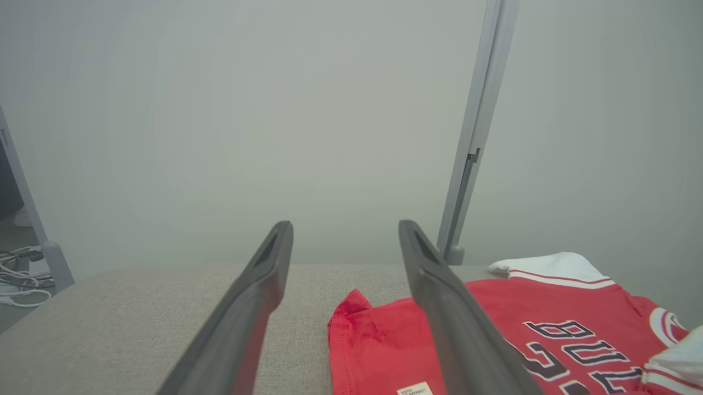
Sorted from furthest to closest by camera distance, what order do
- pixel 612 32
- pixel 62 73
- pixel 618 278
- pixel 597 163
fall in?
pixel 597 163 > pixel 612 32 > pixel 62 73 > pixel 618 278

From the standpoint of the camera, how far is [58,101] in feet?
1.617

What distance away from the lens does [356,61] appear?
0.534 m

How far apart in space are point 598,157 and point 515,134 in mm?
247

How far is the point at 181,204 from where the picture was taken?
1.964ft

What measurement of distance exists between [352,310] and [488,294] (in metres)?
0.167

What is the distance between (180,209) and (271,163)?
0.236 m

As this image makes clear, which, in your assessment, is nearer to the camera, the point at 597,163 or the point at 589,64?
the point at 589,64

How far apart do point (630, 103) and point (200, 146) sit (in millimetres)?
999

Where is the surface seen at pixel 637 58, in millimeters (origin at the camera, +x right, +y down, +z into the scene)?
(654, -343, 577)

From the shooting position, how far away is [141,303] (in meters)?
0.299

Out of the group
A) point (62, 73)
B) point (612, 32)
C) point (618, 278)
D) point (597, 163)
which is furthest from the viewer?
point (597, 163)

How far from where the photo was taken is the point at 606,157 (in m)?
0.660

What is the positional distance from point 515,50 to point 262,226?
686mm

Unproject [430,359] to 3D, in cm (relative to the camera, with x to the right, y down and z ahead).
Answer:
(6.6, 13.0, 22.6)

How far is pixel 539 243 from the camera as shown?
74.2cm

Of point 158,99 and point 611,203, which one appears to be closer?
point 158,99

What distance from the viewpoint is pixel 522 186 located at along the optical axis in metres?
0.675

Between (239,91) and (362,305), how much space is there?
48.6 cm

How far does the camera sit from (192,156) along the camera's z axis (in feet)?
1.851

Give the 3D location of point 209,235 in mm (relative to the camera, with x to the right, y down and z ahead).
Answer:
(-342, 65, 631)

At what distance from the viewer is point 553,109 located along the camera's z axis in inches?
24.00

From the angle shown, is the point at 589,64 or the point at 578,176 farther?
the point at 578,176
